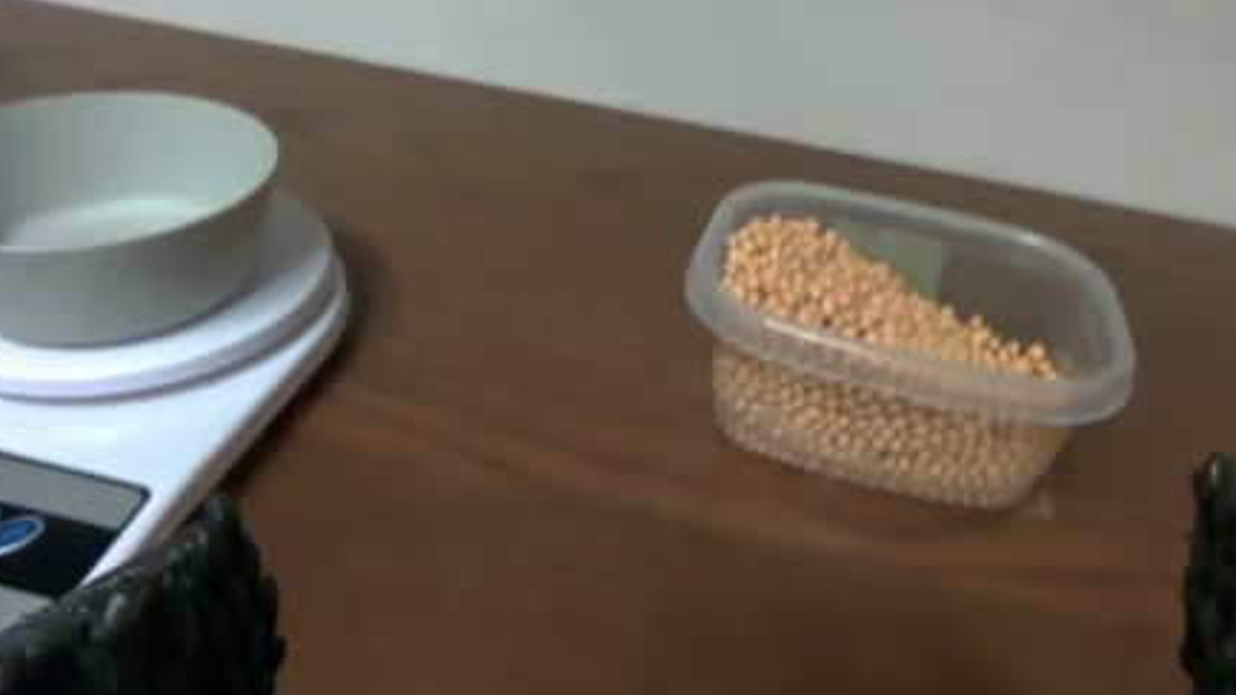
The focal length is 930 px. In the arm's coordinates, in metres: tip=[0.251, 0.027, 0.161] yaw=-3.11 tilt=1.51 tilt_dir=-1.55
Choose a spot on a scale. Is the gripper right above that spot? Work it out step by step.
Scale: pixel (4, 459)
Going straight down, the gripper lands: below the picture
Error right in the picture ≈ -0.198 m
Error up in the picture ≈ 0.150 m
Picture right, in the arm's axes = (cos(yaw), sin(yaw)) = (cos(-3.11), sin(-3.11)) = (-1.000, -0.032)
Picture up, in the arm's axes = (-sin(yaw), cos(yaw)) = (0.032, -1.000)
Move = error right · picture right + error up · picture up = -0.198 · (-1.000, -0.032) + 0.150 · (0.032, -1.000) = (0.203, -0.144) m
Target = tip + move = (0.251, 0.027) + (0.203, -0.144) = (0.454, -0.117) m
Length of the move = √(0.203² + (-0.144)²) = 0.249 m
Lined up (within 0.02 m)? 0.249 ≥ 0.02, so no
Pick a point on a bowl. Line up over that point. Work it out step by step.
Bowl: pixel (72, 204)
Going straight down, the gripper lands: below the picture
Error right in the picture ≈ -0.237 m
Error up in the picture ≈ 0.259 m
Picture right, in the arm's axes = (cos(yaw), sin(yaw)) = (cos(-3.11), sin(-3.11)) = (-1.000, -0.032)
Picture up, in the arm's axes = (-sin(yaw), cos(yaw)) = (0.032, -1.000)
Move = error right · picture right + error up · picture up = -0.237 · (-1.000, -0.032) + 0.259 · (0.032, -1.000) = (0.245, -0.251) m
Target = tip + move = (0.251, 0.027) + (0.245, -0.251) = (0.496, -0.224) m
Length of the move = √(0.245² + (-0.251)²) = 0.351 m
Already lined up (within 0.02 m)? 0.351 ≥ 0.02, so no
